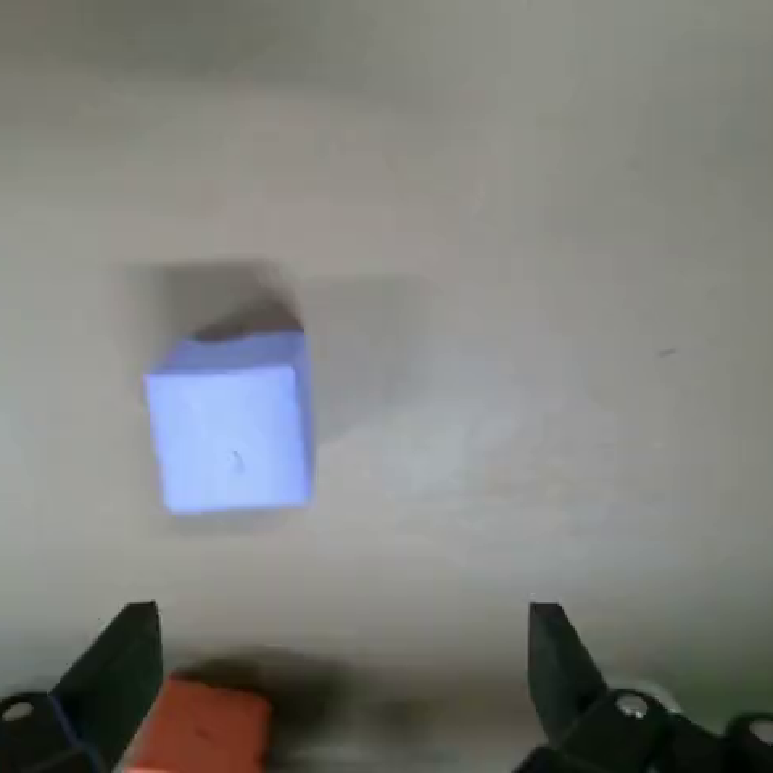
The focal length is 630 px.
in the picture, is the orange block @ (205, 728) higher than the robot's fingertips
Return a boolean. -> false
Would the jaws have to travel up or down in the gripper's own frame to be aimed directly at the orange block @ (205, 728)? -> down
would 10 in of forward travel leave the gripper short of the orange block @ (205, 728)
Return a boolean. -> false
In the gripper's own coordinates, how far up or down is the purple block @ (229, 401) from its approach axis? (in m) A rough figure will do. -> 0.04 m up
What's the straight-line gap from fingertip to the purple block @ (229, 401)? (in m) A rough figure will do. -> 0.10 m
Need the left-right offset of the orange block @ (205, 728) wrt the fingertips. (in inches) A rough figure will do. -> 3 in left
